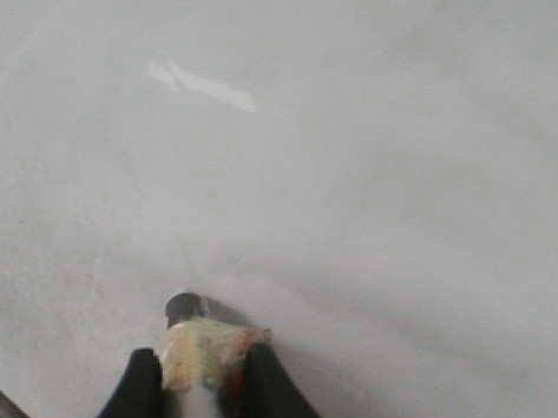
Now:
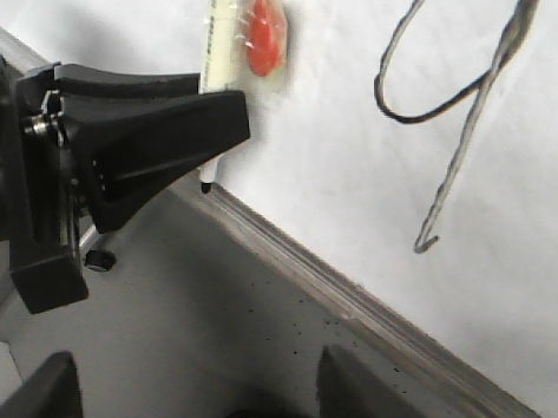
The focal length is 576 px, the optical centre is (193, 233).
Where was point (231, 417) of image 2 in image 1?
out of view
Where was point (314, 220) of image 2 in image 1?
out of view
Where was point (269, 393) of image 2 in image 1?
out of view
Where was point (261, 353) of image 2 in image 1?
out of view
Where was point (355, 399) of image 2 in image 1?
on the gripper
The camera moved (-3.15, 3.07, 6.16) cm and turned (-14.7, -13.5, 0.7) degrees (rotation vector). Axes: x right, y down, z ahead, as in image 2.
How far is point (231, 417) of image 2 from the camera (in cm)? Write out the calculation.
Same point in image 1: out of view, so can't triangulate
Depth ≈ 115.4 cm
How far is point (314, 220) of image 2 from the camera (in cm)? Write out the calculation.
Same point in image 1: out of view, so can't triangulate
Depth ≈ 24.9 cm
